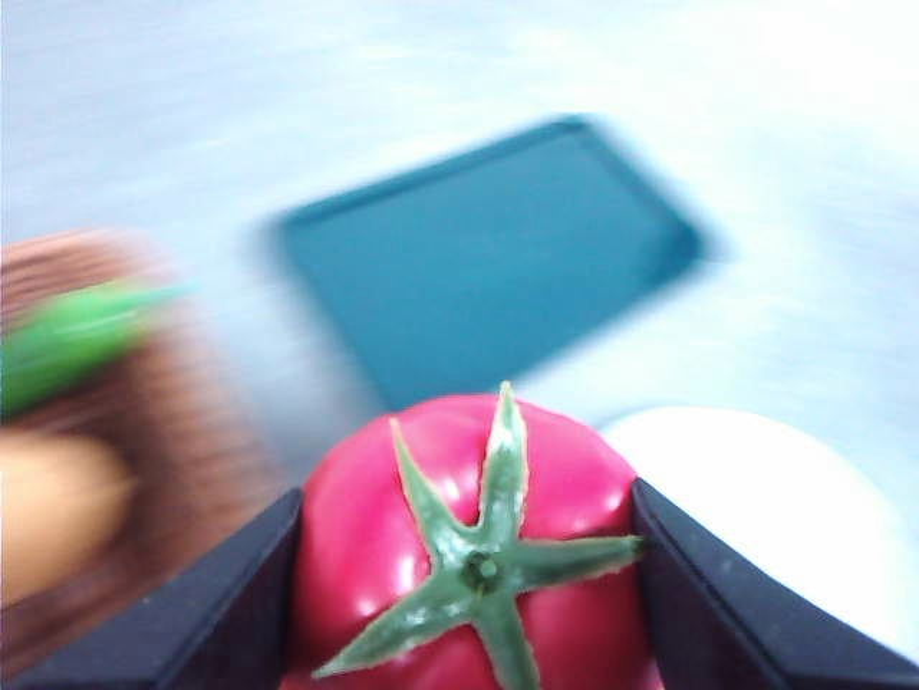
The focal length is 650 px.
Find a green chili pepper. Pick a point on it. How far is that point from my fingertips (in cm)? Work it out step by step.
Where the fingertips would meet: at (475, 502), depth ≈ 12.3 cm
Green chili pepper: at (81, 329), depth ≈ 25.3 cm
Forward = object depth - fingertip depth = 25.3 - 12.3 = 13.0 cm
Right of the fingertips ≈ -15.1 cm
Down from the fingertips ≈ -3.6 cm
Straight-line distance = sqrt(forward^2 + right^2 + down^2) = sqrt(13.0^2 + (-15.1)^2 + (-3.6)^2) = 20.2 cm
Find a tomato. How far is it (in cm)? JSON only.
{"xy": [365, 559], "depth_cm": 8.9}
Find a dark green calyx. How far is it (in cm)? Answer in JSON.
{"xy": [483, 564], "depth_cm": 8.8}
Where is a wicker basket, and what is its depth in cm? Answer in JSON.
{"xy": [158, 406], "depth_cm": 25.8}
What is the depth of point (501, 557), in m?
0.089
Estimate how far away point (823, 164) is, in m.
0.545
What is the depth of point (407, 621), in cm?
8.3
